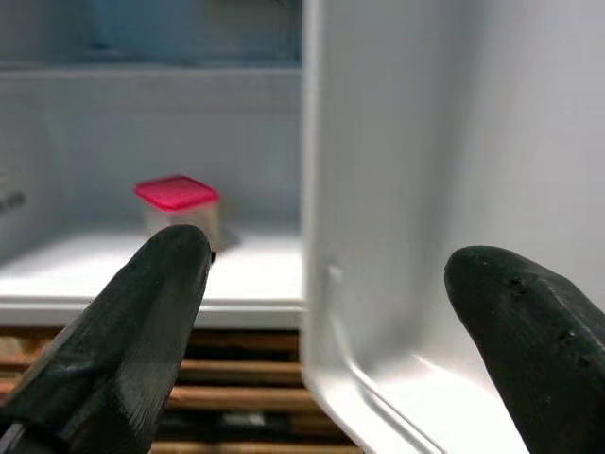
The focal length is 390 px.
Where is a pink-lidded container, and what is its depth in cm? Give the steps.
Position in the image: (177, 199)
Edges: (136, 193), (217, 219)
Span in pixels = √((217 − 136)² + (219 − 193)²) = 85 px
True span ≈ 8.3 cm
Depth = focal length × true span / span in pixels = 390 × 8.3 / 85 = 38.1 cm
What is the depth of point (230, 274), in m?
0.36
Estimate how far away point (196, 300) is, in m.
0.09
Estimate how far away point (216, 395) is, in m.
0.29
